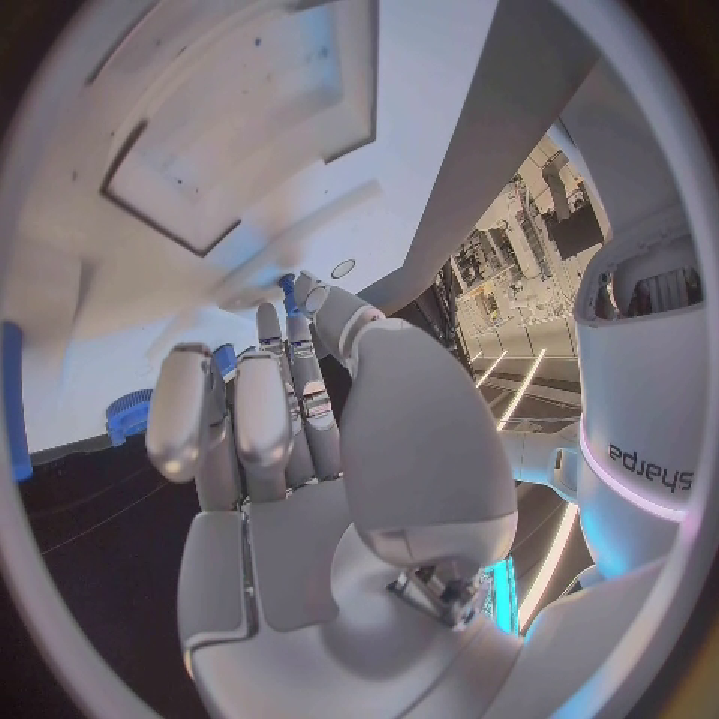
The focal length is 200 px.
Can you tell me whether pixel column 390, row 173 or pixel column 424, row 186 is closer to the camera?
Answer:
That would be pixel column 390, row 173.
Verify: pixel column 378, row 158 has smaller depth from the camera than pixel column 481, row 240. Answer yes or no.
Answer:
yes
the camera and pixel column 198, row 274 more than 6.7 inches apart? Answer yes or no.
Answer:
no
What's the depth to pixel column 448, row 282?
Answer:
It's roughly 24.3 inches from the lens.
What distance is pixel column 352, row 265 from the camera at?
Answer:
Estimated at 6.6 inches.
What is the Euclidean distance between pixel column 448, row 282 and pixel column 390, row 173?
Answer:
They're about 24.3 inches apart.
